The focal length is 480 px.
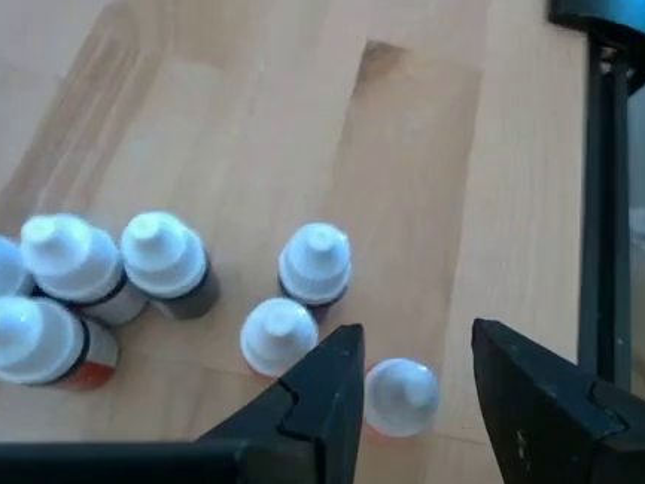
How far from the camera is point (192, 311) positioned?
0.137m

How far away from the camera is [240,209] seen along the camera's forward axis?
158 millimetres

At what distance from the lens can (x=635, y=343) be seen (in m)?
0.394

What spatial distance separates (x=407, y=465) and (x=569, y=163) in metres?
0.124

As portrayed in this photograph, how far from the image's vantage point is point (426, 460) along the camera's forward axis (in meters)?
0.134

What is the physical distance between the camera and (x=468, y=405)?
140mm

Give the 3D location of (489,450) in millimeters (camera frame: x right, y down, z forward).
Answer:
(49, 61, 136)

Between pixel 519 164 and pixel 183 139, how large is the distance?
4.66 inches

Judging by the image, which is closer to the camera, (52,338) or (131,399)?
(52,338)

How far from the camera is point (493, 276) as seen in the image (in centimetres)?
15.6

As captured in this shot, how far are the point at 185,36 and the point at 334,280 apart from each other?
0.393 ft

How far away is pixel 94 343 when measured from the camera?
0.121 meters

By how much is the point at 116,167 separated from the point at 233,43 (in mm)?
63

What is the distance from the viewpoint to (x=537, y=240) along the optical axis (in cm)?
16.2

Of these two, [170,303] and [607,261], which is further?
[607,261]

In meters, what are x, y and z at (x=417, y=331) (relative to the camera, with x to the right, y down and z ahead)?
(0.030, 0.028, 0.147)

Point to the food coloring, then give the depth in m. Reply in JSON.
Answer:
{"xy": [85, 280], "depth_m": 0.111}

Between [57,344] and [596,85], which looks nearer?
[57,344]
